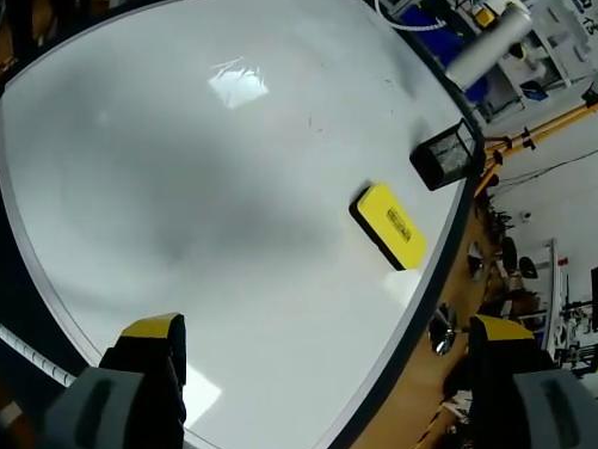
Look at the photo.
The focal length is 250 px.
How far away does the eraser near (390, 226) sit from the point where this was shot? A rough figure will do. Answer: approximately 0.28 metres
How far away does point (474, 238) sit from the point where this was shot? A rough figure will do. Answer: approximately 1.93 metres
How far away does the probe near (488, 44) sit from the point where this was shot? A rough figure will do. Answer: approximately 0.22 metres
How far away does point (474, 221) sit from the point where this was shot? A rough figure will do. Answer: approximately 2.00 metres
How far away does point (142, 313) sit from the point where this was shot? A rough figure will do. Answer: approximately 0.17 metres
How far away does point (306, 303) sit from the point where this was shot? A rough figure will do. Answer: approximately 0.24 metres
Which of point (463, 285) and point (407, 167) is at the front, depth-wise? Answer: point (407, 167)
